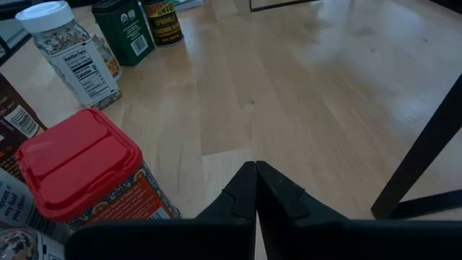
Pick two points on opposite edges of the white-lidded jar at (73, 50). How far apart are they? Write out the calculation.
Real size ≈ 4.6 cm
Edge pixels: (52, 66), (91, 38)
Apparent size = √((91 - 52)² + (66 - 38)²) = 48 px
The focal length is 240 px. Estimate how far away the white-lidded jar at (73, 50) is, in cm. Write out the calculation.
Depth = focal length × real size / apparent size = 240 × 4.6 / 48 = 23.0 cm
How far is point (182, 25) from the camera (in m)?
0.421
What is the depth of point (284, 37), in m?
0.348
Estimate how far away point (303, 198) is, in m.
0.069
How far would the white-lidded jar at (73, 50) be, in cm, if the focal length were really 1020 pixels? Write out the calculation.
Depth = focal length × real size / apparent size = 1020 × 4.6 / 48 = 97.8 cm
